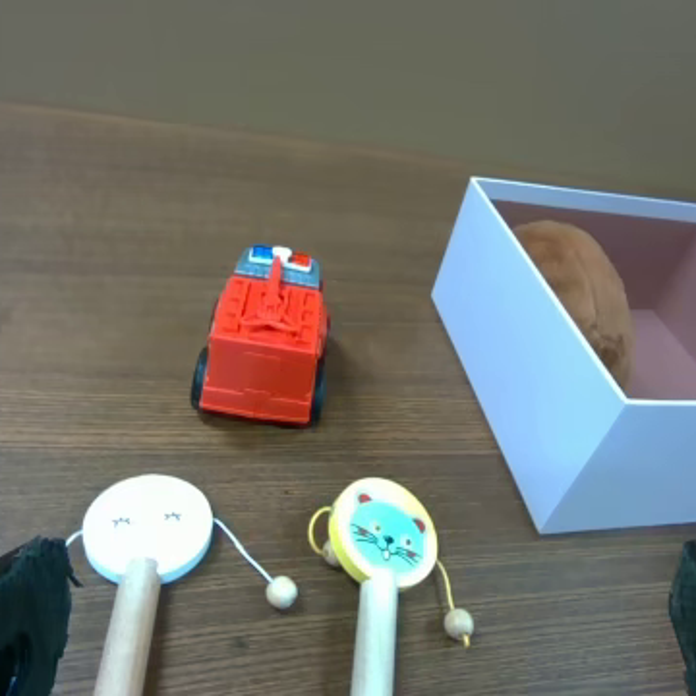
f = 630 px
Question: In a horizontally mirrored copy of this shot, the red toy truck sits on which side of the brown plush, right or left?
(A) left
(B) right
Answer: B

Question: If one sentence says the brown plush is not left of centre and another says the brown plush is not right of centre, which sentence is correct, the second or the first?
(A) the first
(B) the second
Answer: A

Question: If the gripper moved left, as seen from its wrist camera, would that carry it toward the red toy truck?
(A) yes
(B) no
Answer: A

